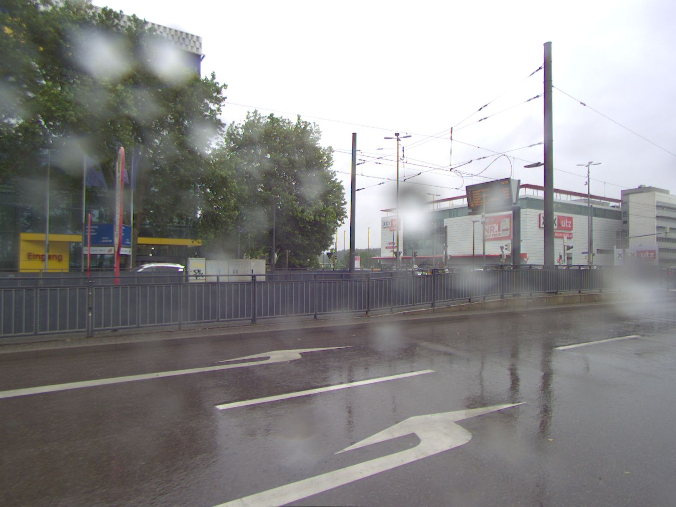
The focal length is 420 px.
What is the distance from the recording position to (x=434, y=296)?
1098cm

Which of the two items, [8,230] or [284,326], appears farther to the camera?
[8,230]

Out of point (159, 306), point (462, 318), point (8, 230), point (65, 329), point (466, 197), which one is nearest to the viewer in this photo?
point (65, 329)

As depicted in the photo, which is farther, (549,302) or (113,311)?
(549,302)

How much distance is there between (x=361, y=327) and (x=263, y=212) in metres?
39.0

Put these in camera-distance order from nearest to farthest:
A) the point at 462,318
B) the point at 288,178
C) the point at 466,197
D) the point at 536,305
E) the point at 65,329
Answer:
the point at 65,329 → the point at 462,318 → the point at 536,305 → the point at 466,197 → the point at 288,178

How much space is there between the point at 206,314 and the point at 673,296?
19363 millimetres

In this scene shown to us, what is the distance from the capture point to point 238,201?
138 ft

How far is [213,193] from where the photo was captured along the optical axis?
128 feet

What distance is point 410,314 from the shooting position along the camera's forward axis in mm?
9880

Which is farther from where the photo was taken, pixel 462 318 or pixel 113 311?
pixel 462 318

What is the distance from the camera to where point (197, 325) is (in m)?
7.50

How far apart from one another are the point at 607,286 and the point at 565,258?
21.1 meters

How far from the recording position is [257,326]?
7888 mm

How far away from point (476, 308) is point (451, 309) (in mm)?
888

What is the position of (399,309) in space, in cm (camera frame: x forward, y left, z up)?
(1011, -149, -131)

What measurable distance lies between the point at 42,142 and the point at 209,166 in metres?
12.4

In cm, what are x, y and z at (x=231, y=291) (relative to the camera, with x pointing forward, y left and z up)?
(791, 205, -70)

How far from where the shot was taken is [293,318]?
8623mm

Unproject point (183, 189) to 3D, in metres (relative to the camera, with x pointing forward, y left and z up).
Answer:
(34.18, 12.89, 5.16)

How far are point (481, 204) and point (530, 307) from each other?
10.5 feet

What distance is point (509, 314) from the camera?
37.1 feet

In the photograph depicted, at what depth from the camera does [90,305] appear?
260 inches
